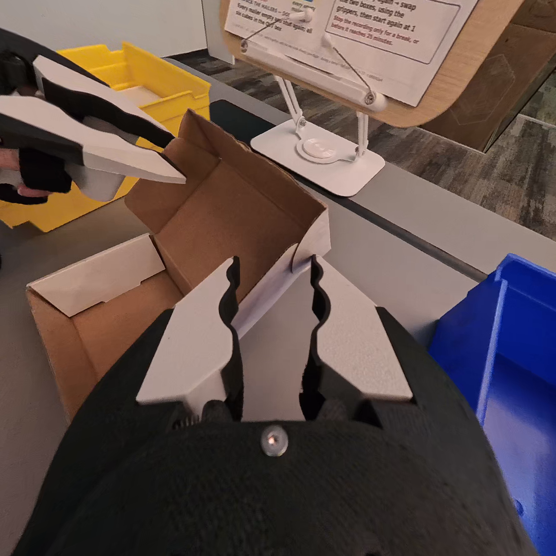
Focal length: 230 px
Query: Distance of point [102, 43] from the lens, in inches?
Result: Estimated at 81.9 inches.
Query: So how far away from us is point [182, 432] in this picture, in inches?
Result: I'd estimate 2.0 inches.
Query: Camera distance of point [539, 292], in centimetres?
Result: Somewhere near 20.1 centimetres.
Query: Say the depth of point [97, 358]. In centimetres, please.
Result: It's roughly 21.4 centimetres from the lens.
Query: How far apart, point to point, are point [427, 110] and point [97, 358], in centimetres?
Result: I get 41.5 centimetres.
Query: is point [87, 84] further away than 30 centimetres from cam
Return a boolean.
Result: False
